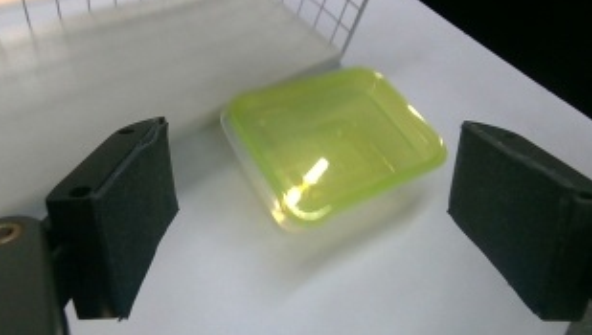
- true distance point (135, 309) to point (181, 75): 189mm
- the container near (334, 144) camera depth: 355mm
